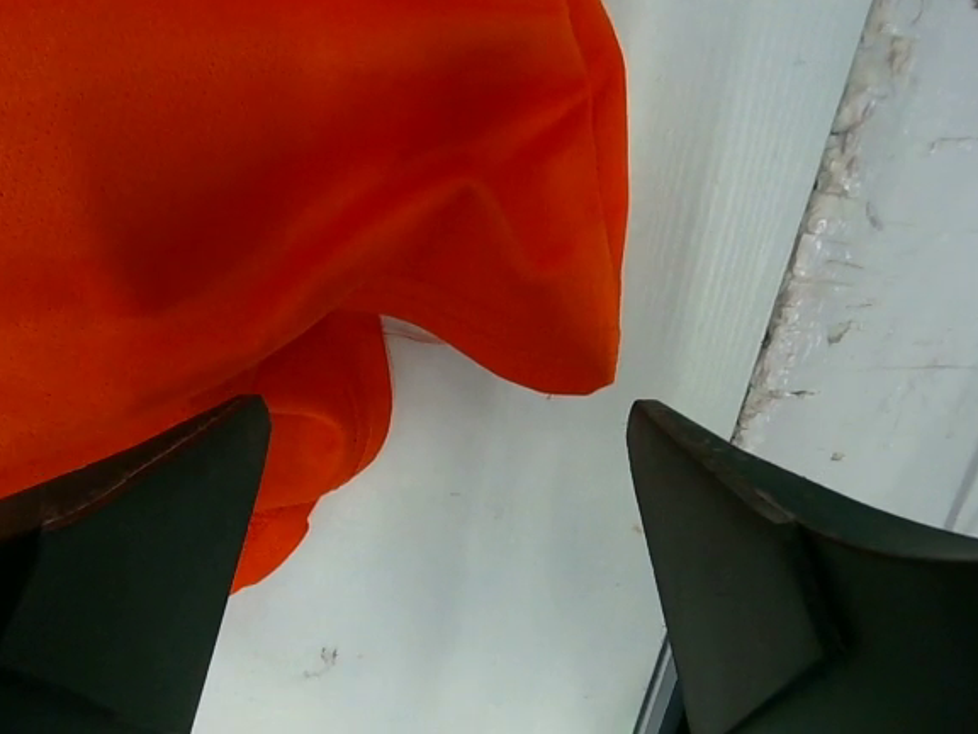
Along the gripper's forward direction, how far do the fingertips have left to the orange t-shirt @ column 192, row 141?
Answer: 3.2 cm
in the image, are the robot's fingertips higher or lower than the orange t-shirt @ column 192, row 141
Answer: lower
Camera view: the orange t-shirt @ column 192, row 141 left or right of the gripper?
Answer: left
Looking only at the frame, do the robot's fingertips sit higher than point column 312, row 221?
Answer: no
